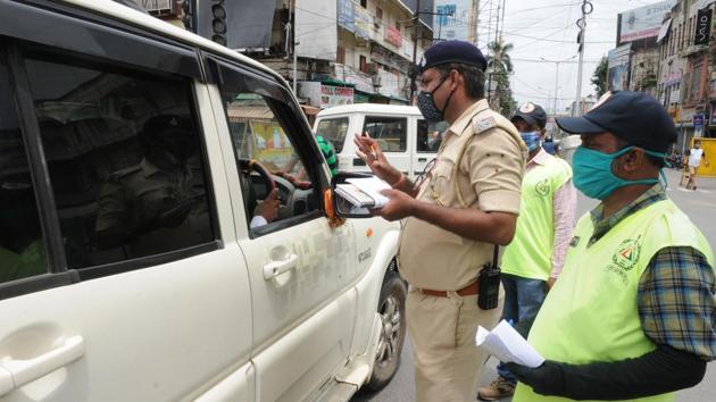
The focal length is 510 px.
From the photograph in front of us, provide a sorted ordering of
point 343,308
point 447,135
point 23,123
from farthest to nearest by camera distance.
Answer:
point 343,308, point 447,135, point 23,123

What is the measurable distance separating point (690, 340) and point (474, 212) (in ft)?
2.45

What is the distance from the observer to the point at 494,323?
85.8 inches

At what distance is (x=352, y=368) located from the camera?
2711 millimetres

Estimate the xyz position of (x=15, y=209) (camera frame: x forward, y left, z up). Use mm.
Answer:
(1099, 735, -18)

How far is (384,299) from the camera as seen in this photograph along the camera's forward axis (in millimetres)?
3256

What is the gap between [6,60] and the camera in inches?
42.4

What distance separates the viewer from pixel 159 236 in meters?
1.50

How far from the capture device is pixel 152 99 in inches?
59.1

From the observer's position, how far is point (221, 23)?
6.50 meters

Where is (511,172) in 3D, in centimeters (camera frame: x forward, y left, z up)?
(182, -55, 10)

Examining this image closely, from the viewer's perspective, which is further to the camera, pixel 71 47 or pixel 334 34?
pixel 334 34

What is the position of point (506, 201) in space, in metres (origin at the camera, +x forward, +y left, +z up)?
(1.78, -0.52, 0.00)

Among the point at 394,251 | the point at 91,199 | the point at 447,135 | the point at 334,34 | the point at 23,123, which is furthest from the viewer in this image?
the point at 334,34

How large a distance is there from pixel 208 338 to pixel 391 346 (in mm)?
2262

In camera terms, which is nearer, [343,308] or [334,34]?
[343,308]

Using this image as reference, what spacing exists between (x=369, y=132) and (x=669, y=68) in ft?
160

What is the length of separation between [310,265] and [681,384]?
134 cm

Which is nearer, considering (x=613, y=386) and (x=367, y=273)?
(x=613, y=386)

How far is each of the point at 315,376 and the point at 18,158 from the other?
60.4 inches

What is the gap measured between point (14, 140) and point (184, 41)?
2.08ft

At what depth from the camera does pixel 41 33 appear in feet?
3.63

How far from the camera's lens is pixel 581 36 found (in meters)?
24.0
